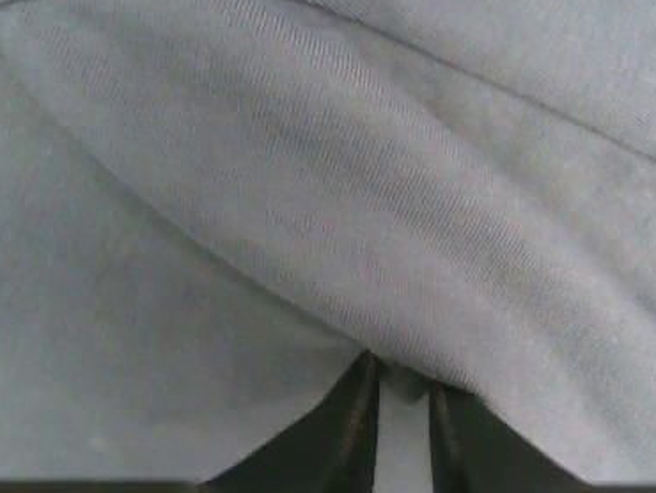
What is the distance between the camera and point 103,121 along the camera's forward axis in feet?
0.387

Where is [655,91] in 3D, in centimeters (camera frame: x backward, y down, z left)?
(-12.8, -3.0, -6.3)

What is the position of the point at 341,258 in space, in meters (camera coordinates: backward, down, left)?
(-0.128, 0.002, -0.003)

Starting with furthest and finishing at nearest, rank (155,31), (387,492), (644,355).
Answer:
(387,492) → (644,355) → (155,31)

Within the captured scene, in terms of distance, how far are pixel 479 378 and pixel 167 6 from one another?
0.087 metres

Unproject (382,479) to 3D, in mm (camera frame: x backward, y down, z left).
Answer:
(-160, 54, -13)

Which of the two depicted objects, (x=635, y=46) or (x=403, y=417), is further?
(x=403, y=417)

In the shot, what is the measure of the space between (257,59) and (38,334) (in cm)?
6.9

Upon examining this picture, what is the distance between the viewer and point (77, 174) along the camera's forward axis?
0.411ft

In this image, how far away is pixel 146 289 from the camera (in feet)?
0.445

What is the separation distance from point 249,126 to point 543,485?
0.073 metres

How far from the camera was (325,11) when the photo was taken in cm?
11.6

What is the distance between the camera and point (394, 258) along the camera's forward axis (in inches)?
5.01

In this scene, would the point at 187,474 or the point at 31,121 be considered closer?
the point at 31,121

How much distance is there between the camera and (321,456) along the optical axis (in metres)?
0.088

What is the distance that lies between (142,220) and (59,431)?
5.3cm

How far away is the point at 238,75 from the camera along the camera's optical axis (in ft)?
0.372

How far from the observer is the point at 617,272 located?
0.139 metres

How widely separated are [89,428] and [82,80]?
7.3 cm

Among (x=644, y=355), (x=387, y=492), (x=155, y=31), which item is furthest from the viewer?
(x=387, y=492)

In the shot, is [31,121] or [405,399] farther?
[405,399]

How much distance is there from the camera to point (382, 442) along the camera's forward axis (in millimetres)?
155
